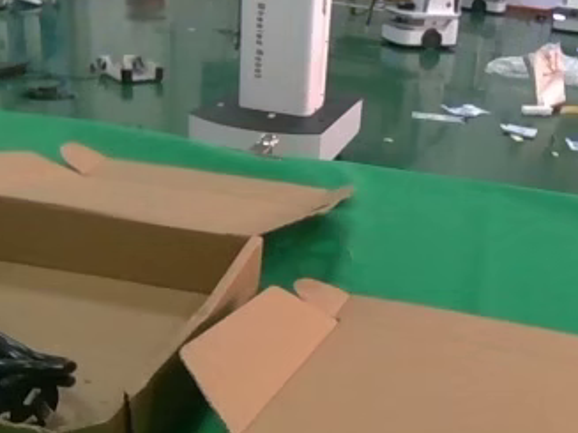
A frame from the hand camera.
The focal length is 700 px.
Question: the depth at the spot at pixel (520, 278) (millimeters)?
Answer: Around 554mm.

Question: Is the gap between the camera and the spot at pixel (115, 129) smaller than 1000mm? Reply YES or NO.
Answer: YES

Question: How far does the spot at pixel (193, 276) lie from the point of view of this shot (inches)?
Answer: Looks like 20.5in.

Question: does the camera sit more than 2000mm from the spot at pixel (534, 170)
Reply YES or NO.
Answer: YES

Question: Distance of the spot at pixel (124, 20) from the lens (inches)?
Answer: I'd say 226.2in.

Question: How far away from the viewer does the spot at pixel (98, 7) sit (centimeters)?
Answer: About 612.1cm.

